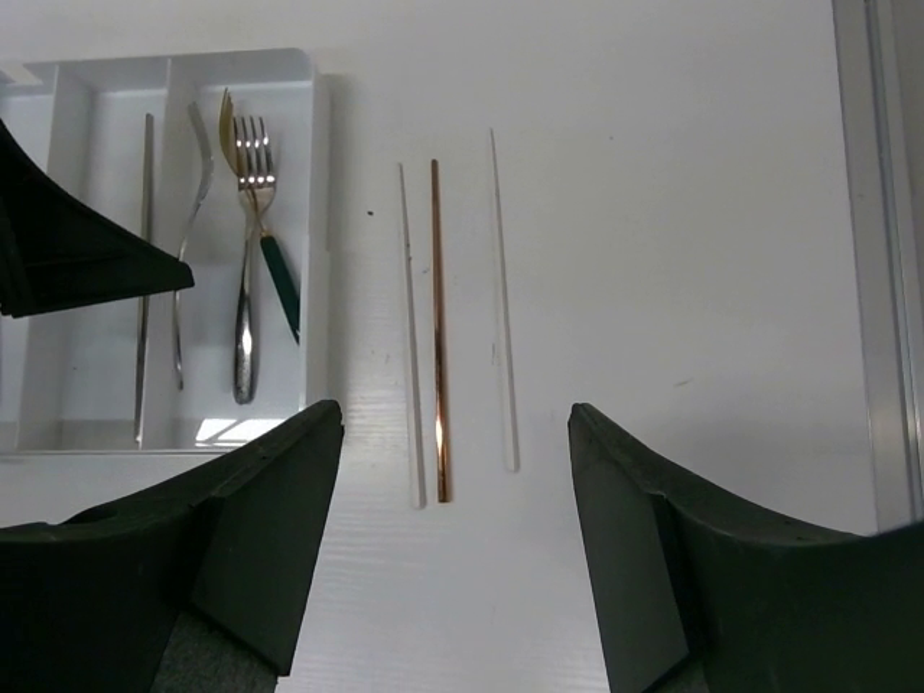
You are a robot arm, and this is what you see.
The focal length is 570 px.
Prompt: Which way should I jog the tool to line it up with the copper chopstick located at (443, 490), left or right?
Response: I'm going with left.

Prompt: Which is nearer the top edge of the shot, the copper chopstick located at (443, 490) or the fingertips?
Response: The fingertips are nearer the top of the shot than the copper chopstick located at (443, 490).

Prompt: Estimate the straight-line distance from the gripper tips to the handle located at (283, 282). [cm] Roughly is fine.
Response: The fingertips are 26 cm from the handle located at (283, 282).

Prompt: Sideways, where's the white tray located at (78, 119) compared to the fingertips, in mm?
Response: Probably 279 mm to the left.

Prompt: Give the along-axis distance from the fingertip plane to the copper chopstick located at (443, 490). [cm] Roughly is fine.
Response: Roughly 8 cm.

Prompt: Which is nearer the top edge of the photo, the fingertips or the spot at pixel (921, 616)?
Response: The fingertips are nearer the top of the photo than the spot at pixel (921, 616).

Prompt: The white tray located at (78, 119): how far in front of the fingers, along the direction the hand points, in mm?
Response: Around 296 mm to go.

